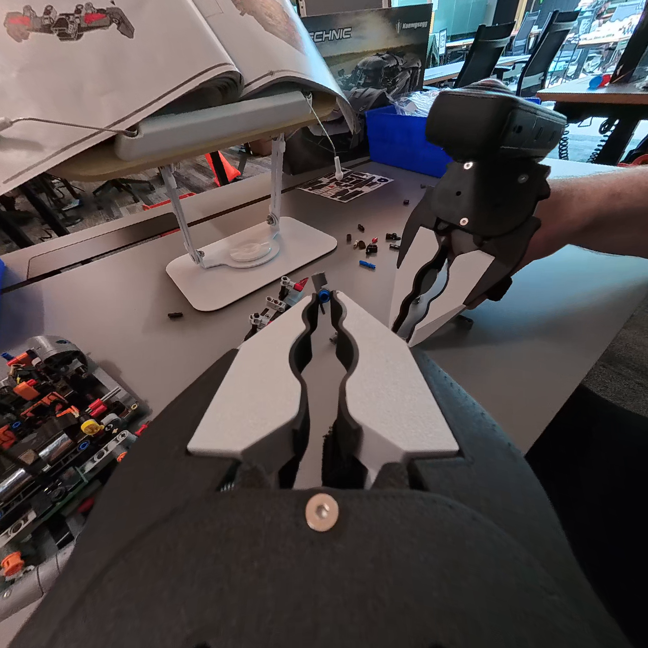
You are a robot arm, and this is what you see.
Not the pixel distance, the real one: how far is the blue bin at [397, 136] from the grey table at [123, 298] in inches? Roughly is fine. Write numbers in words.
twenty-four inches
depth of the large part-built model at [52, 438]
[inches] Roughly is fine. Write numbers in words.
seven inches
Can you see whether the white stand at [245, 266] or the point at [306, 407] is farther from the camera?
the white stand at [245, 266]
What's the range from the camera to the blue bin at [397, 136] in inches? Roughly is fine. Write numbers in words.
twenty-three inches
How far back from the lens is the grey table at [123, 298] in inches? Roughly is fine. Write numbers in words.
fourteen inches
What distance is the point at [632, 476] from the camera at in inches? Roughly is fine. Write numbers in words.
seven inches
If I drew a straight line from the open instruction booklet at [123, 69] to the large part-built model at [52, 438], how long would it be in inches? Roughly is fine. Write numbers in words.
eleven inches
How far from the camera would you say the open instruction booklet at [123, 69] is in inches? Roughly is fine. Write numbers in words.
eight inches
